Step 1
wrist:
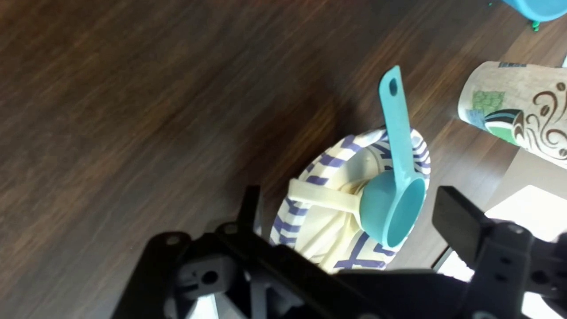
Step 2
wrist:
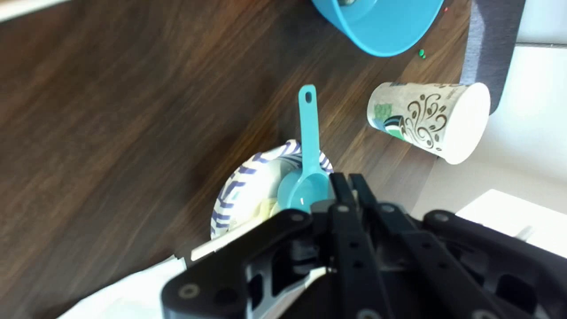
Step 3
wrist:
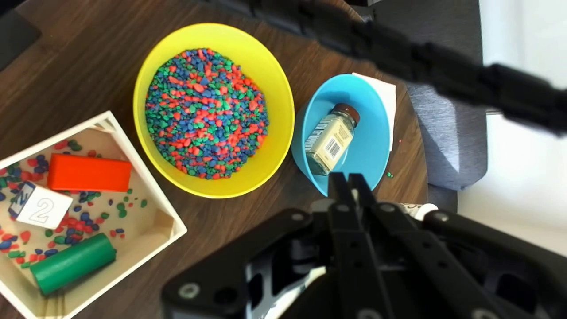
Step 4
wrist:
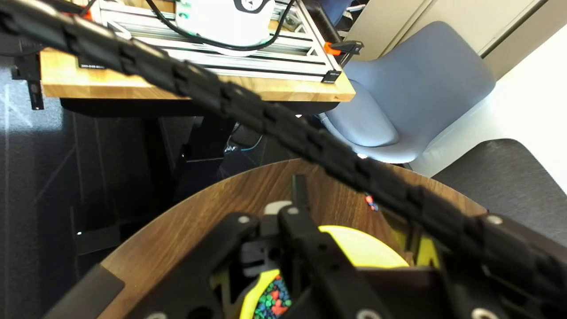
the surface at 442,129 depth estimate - 63.8 inches
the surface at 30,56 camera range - 18.8 inches
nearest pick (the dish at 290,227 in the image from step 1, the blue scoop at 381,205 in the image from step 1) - The dish
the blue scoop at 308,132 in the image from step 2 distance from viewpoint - 11.0 inches
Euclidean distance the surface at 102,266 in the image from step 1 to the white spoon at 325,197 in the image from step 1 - 5.0 inches
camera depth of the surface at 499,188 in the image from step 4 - 52.1 inches
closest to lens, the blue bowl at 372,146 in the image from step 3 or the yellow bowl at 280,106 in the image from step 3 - The yellow bowl
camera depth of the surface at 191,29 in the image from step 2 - 10.0 inches
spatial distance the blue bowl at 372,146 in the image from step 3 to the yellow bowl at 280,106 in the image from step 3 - 7.4 inches
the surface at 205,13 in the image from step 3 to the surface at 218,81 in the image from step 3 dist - 3.8 inches
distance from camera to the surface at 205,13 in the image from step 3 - 15.0 inches
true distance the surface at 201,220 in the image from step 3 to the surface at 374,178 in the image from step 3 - 10.1 inches
